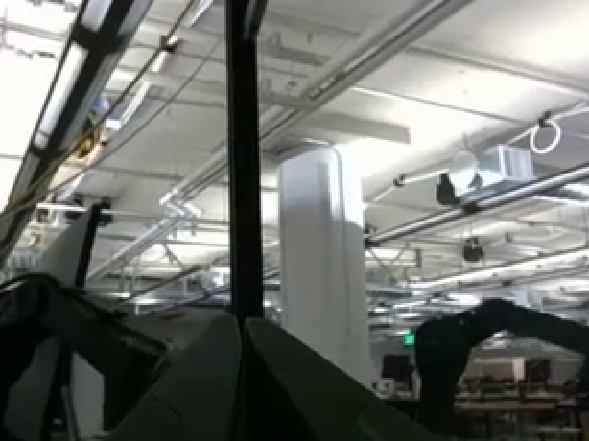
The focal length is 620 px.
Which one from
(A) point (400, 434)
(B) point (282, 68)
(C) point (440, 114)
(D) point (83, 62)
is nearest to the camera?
(A) point (400, 434)

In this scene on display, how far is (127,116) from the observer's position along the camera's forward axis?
11.838ft

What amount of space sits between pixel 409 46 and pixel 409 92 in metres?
0.487

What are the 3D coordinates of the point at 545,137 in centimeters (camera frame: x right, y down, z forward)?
(162.6, -54.9, 444.9)

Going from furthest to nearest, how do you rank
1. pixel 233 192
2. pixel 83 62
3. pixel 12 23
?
pixel 12 23 → pixel 83 62 → pixel 233 192

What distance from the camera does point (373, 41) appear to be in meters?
3.071

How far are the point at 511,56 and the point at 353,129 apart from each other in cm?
95.9

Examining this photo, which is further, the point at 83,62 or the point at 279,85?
the point at 279,85

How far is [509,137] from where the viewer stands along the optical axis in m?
4.461

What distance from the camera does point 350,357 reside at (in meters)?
3.816

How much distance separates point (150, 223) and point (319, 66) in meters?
2.405

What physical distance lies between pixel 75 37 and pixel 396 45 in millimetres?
1582

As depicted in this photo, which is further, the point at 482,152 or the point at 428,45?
the point at 482,152

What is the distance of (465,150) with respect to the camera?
183.21 inches

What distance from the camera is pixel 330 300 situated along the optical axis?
3.888 meters

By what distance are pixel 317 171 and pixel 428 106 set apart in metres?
0.769

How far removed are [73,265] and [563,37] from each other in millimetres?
3138

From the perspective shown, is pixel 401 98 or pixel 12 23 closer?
pixel 12 23

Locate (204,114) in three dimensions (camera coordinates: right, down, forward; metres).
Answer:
(-0.550, -0.642, 3.730)

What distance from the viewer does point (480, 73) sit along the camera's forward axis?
3.717 meters

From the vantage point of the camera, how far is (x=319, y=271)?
3.961m

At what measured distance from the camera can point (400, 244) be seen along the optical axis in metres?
5.744

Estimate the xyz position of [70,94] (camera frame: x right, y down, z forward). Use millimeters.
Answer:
(-856, -483, 2278)
